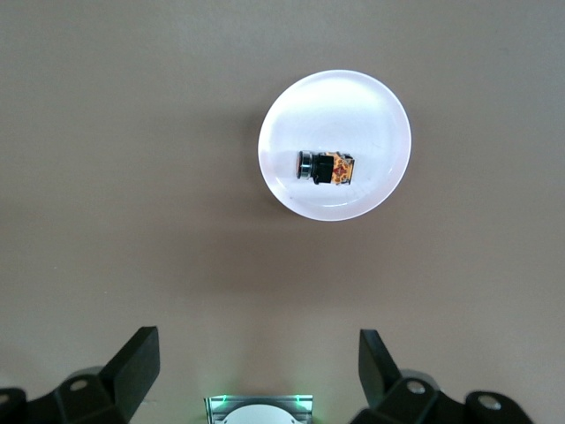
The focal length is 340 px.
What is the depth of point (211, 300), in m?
0.52
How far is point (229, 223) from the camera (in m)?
0.47
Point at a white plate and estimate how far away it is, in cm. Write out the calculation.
Location: (335, 145)
Opposite edges: (258, 145), (410, 145)
Size in pixels = 410 - 258 = 152 px
True size ≈ 18.4 cm
Depth = focal length * true size / size in pixels = 340 * 18.4 / 152 = 41.2 cm
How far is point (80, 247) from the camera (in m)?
0.48
